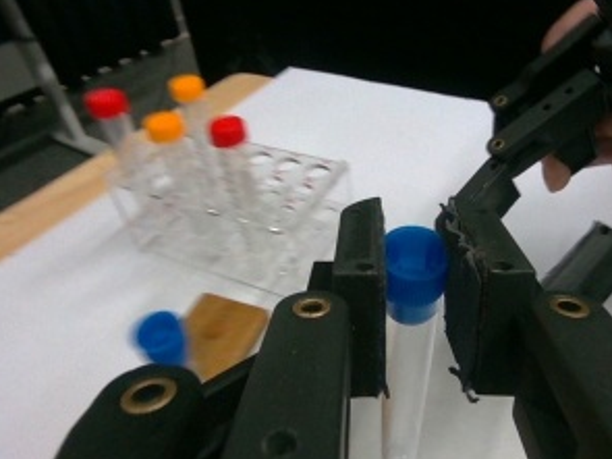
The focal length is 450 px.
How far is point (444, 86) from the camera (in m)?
1.015
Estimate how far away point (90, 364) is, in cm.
28.1
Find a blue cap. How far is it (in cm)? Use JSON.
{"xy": [415, 246], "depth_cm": 9.2}
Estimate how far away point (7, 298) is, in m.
0.324
